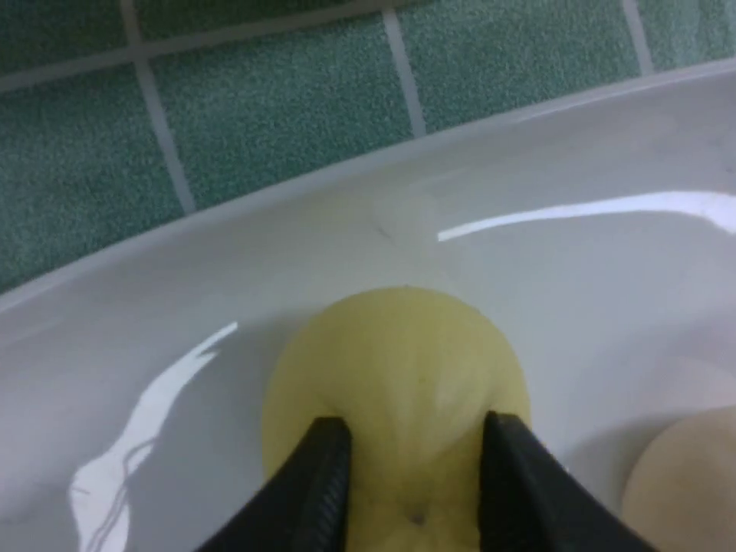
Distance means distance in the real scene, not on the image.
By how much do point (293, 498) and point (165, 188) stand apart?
0.075 meters

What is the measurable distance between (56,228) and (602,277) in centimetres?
11.1

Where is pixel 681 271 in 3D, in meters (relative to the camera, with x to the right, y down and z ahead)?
(0.067, -0.001, 0.147)

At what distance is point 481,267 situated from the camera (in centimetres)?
14.0

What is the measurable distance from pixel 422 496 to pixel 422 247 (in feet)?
0.170

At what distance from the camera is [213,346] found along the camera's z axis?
13.6cm

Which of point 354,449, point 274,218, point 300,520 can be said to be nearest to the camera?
point 300,520

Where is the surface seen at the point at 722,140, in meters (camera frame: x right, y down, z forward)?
(0.071, -0.027, 0.139)

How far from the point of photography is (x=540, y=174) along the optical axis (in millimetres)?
137

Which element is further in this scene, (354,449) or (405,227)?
(405,227)

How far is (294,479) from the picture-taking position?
0.299 feet

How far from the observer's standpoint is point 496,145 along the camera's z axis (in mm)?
133

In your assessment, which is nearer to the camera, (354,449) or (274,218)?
(354,449)

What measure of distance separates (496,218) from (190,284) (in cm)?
6.1

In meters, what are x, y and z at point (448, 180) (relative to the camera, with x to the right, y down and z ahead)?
(0.016, -0.018, 0.133)

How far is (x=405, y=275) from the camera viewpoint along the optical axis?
0.452 feet

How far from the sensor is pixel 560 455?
0.499 ft

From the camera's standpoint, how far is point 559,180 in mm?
138

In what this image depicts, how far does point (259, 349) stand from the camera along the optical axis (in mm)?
138

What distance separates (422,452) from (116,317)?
6.4 centimetres

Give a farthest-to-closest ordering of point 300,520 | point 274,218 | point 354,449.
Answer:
1. point 274,218
2. point 354,449
3. point 300,520

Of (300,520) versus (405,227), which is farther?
(405,227)

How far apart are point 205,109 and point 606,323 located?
0.093 meters
